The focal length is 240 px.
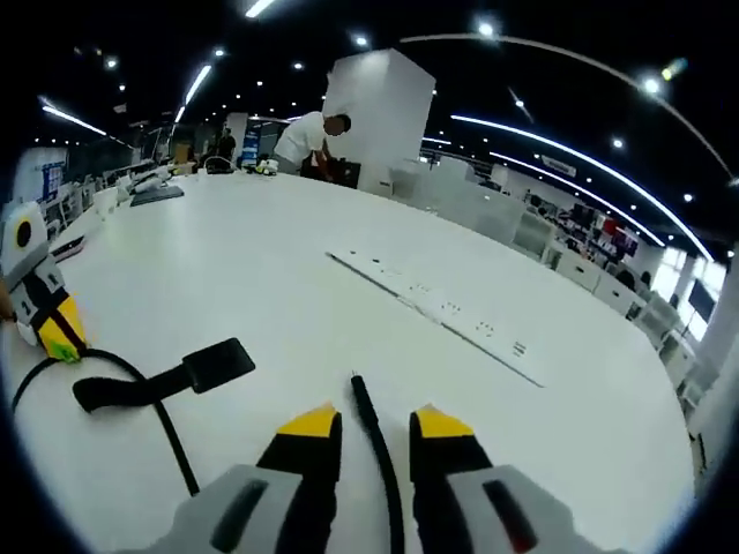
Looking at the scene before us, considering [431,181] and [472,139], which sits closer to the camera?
[431,181]

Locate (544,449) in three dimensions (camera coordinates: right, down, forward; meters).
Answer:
(0.123, 0.112, 0.114)

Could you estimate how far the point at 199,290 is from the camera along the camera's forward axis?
0.194m

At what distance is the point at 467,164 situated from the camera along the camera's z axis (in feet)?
6.256

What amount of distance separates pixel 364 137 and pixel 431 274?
2796 millimetres

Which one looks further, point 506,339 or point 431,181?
point 431,181

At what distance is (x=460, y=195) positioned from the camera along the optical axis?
0.842m

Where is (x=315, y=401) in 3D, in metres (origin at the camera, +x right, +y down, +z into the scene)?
(-0.034, 0.064, 0.132)

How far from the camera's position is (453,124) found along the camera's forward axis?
4238 mm

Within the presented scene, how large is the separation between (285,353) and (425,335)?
12.0 centimetres

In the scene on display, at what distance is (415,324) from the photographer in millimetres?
224

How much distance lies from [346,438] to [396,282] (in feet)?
0.661

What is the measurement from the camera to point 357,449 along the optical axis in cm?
11.0

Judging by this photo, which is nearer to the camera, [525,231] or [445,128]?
[525,231]

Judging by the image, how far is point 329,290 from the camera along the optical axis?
0.805 feet

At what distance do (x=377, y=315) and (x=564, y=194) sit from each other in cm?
653.4

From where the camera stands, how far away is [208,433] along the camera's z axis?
0.092 metres

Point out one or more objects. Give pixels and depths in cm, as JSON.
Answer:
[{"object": "strap", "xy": [173, 381], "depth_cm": 10.8}, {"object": "long white strip", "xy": [445, 308], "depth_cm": 25.8}, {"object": "white pillar", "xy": [382, 104], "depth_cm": 222.8}]
